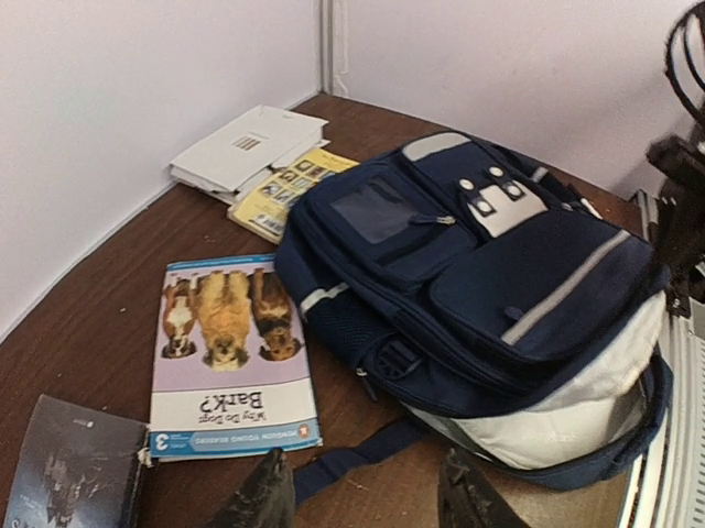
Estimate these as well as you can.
Does a leftward nudge carry the dark book at pixel (79, 472) away from the centre or toward the centre of the image?

away from the centre

Splitting the image down the middle, would the left piece hold less or more of the dark book at pixel (79, 472) than the right piece?

more

Which half of the picture (left or right) would you mask so that the dog picture book at pixel (231, 384) stays visible?

right

If you cropped rows off the bottom of the photo one at a time, which of the dark book at pixel (79, 472) or the dog picture book at pixel (231, 384) would disappear first?

the dark book

If the dog picture book at pixel (231, 384) is the target, is a rightward correction in the camera view the wrong move?

yes

